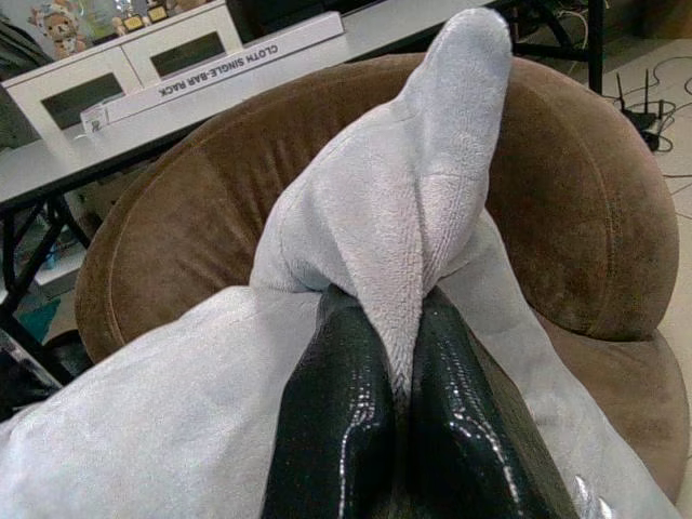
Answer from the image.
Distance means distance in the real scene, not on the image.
distance from the spot at pixel (589, 353) to the spot at pixel (127, 325) is roughly 25.8 inches
From the viewpoint of this photo, the spot at pixel (596, 366) is 22.0 inches away.
Looking through the camera, the spot at pixel (127, 325) is about 26.1 inches away.
Looking at the spot at pixel (175, 27) and the spot at pixel (563, 98), the camera sits closer to the spot at pixel (563, 98).
By my estimate, the spot at pixel (181, 178) is 29.8 inches from the camera.
The estimated depth of the spot at pixel (616, 277) from the camera is 20.5 inches.
From the viewpoint of this photo, the spot at pixel (589, 353) is 22.7 inches away.
